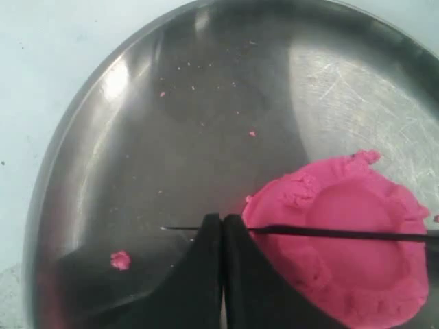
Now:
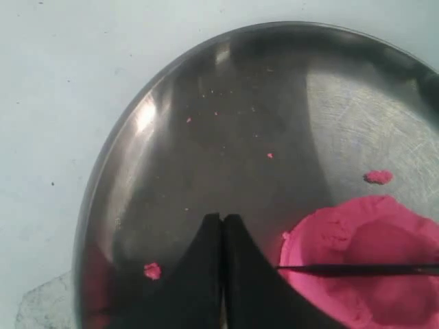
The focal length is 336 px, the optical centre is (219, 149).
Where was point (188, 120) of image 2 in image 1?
[162, 94]
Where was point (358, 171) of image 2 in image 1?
[344, 151]
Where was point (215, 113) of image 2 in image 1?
[192, 87]
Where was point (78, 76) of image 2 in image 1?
[35, 43]
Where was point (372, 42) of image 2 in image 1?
[359, 15]
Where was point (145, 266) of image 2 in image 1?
[112, 255]
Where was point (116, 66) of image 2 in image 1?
[79, 33]
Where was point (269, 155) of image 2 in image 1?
[252, 133]
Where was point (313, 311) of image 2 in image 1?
on the gripper
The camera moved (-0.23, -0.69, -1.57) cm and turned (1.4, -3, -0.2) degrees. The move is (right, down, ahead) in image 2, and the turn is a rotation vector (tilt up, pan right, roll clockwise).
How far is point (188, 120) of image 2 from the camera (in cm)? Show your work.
Same point in image 1: (162, 94)
Lens distortion: small
With the camera's turn undone = (162, 94) rotated by (-1.4, 3, 0.2) degrees = (180, 103)
Disparity in y = 103 − 120 = -17 px
Pixels from centre = 103 − 149 = -46 px
Depth = (focal length × move down − pixels from centre × move ahead) ÷ disparity = (336 × (-0.69) − (-46) × (-1.57)) ÷ (-17) = (-231.84 − 72.22) ÷ (-17) = -304.06 ÷ (-17) = 17.9 cm
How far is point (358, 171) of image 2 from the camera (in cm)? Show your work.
Same point in image 1: (344, 151)
Lens distortion: small
With the camera's turn undone = (344, 151) rotated by (-1.4, 3, 0.2) degrees = (364, 160)
Disparity in y = 160 − 171 = -11 px
Pixels from centre = 160 − 149 = 11 px
Depth = (focal length × move down − pixels from centre × move ahead) ÷ disparity = (336 × (-0.69) − 11 × (-1.57)) ÷ (-11) = (-231.84 − (-17.27)) ÷ (-11) = -214.57 ÷ (-11) = 19.5 cm
